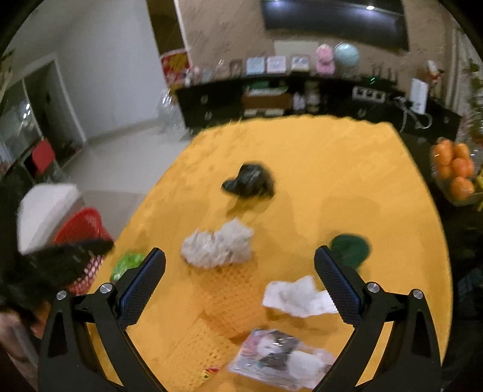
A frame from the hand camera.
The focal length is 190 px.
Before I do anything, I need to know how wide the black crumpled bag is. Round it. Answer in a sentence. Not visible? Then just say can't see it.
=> The estimated width of the black crumpled bag is 7cm.
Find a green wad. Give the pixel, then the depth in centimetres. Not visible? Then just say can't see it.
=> (349, 249), 17cm
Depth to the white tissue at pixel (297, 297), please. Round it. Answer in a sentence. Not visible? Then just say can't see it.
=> By my estimate, the white tissue at pixel (297, 297) is 15cm from the camera.
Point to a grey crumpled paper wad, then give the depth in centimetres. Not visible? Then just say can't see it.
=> (217, 246), 19cm
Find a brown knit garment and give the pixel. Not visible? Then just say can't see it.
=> can't see it
